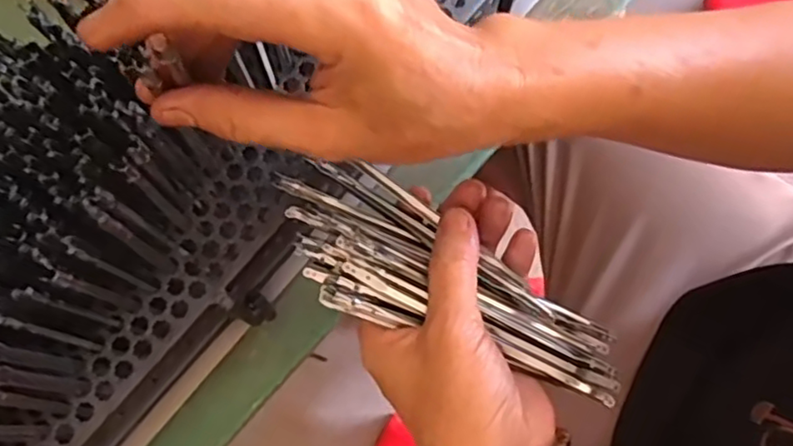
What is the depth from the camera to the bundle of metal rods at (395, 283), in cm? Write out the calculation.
Opposite edges: (276, 173), (611, 408)
Real size across the line of sight ~ 18.4 cm
Apparent size = sqrt((611 - 276)**2 + (408 - 173)**2) = 409 px
Focal length ~ 650 px
Distance from the camera = focal length * real size / apparent size = 650 * 18.4 / 409 = 29.2 cm
